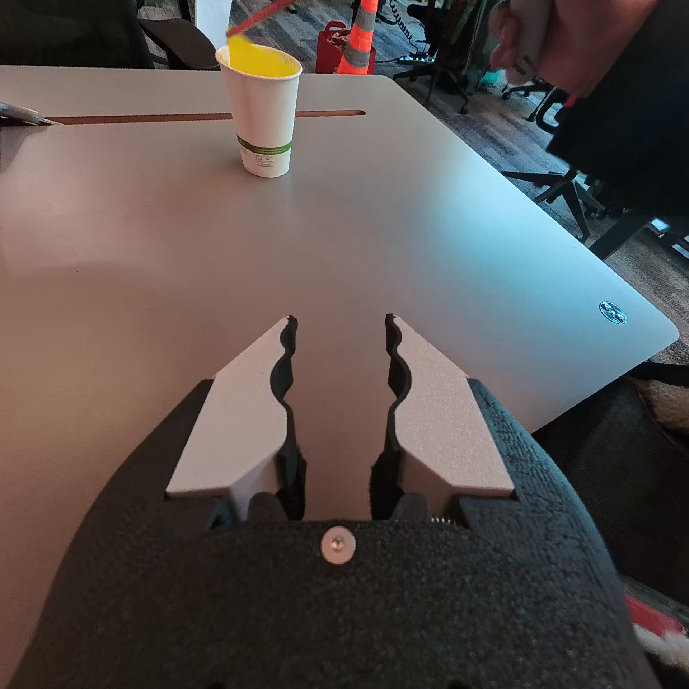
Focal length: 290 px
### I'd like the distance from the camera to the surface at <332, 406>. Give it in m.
Roughly 0.244 m.

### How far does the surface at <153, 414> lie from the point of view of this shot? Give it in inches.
Roughly 8.6 in.

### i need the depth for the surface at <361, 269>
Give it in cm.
Roughly 33.2 cm.

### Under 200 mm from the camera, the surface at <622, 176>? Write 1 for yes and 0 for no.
0

